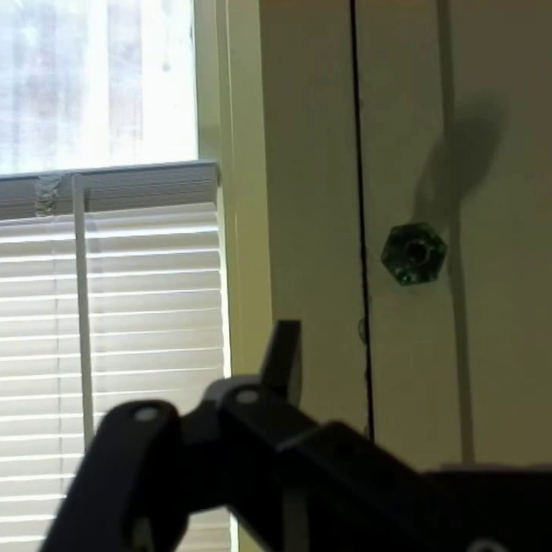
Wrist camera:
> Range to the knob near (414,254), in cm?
25.5 centimeters.
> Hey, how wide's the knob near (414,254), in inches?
1.2 inches.
